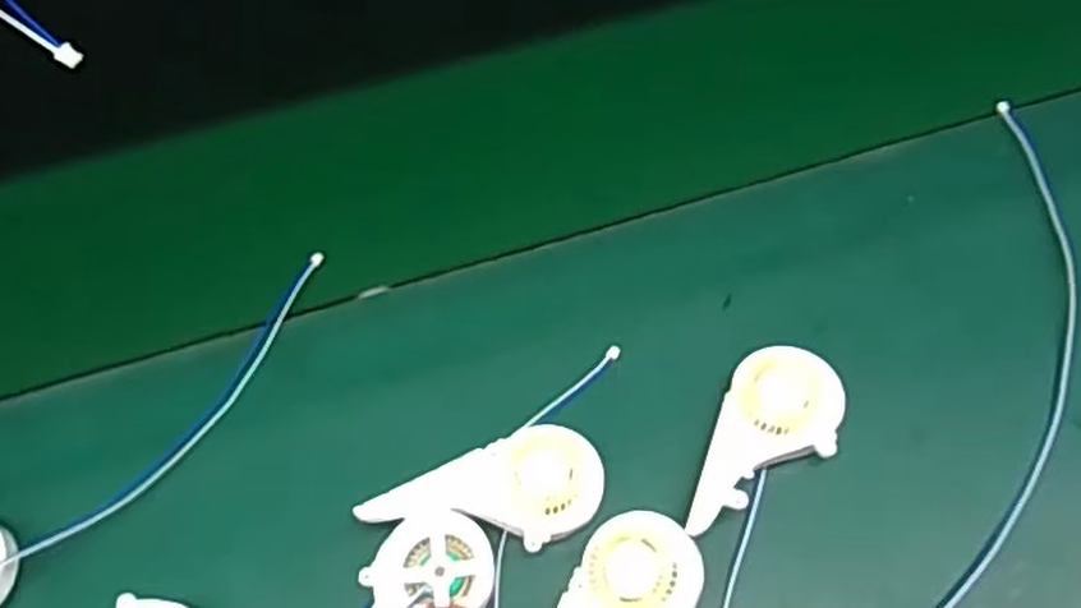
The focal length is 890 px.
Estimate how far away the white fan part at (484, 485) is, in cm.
35.0
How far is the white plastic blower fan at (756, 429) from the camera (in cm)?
35.6
